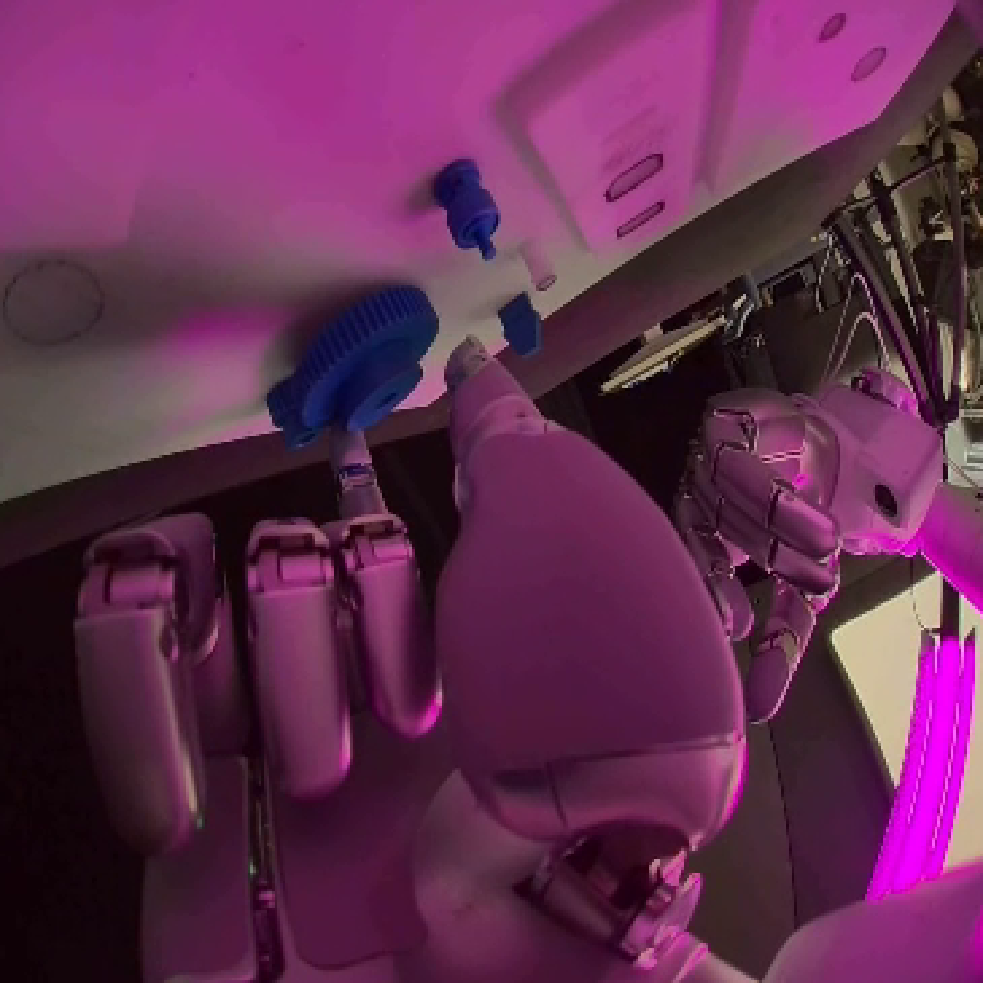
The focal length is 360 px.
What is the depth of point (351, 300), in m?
0.117
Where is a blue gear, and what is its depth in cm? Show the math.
Location: (364, 362)
Endpoints: (288, 440), (427, 301)
Size in the image = √((427 - 288)² + (440 - 301)²) = 197 px
Actual size ≈ 7.4 cm
Depth = focal length × actual size / size in the image = 360 × 7.4 / 197 = 13.5 cm
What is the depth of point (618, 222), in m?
0.128
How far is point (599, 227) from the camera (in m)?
0.126
